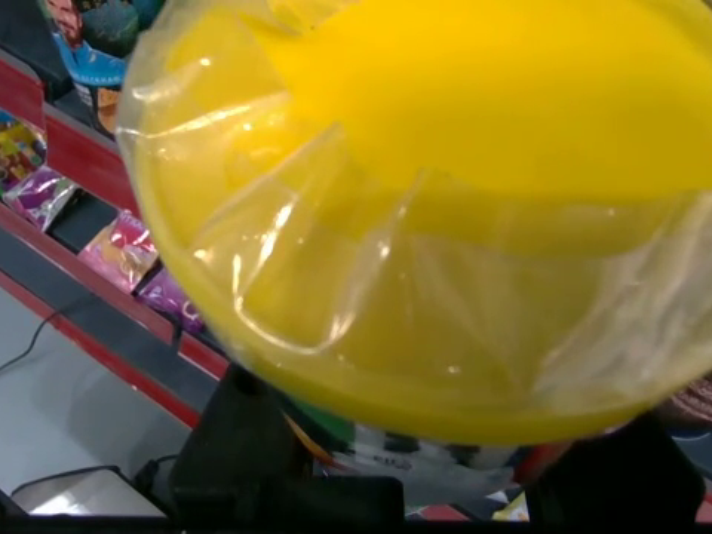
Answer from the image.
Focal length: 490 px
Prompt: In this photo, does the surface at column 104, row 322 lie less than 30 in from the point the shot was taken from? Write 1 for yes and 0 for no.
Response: 0

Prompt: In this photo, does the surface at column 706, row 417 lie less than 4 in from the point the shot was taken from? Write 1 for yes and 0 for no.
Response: 0

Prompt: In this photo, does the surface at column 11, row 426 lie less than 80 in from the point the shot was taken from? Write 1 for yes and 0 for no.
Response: 1

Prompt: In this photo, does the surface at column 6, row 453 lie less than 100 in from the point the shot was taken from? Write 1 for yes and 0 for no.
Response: 1

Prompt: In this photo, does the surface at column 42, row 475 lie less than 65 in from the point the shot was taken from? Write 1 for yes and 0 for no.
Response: 1

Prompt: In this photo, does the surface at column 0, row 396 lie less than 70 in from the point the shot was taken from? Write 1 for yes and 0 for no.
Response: 1

